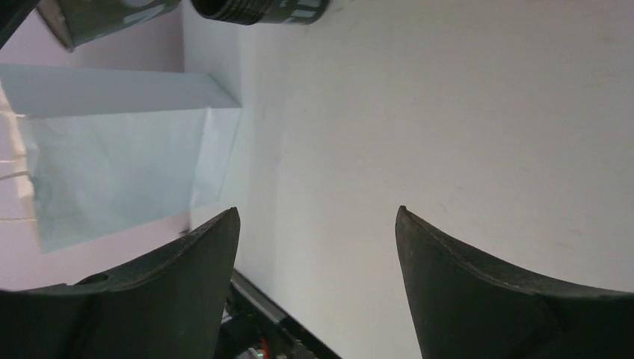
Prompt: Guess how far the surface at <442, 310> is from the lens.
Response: About 3.7in.

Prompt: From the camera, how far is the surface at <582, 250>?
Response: About 9.6in.

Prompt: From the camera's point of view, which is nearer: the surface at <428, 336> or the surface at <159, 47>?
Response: The surface at <428, 336>.

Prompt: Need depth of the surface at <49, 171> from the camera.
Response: About 14.3in.

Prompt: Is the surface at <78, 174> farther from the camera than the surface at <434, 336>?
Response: Yes.

